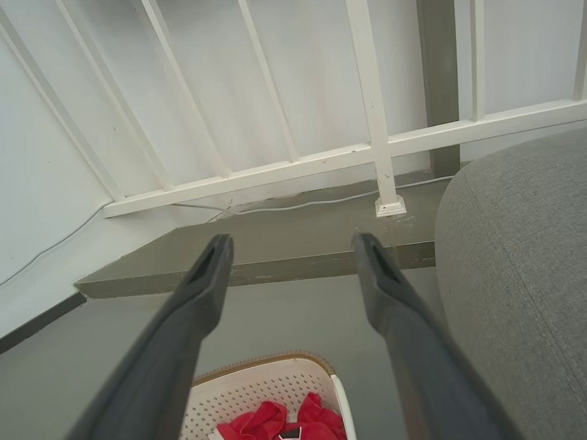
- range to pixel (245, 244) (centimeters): 85.3
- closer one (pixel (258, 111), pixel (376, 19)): pixel (376, 19)
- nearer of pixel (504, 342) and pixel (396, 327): pixel (396, 327)
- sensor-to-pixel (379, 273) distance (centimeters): 8.7
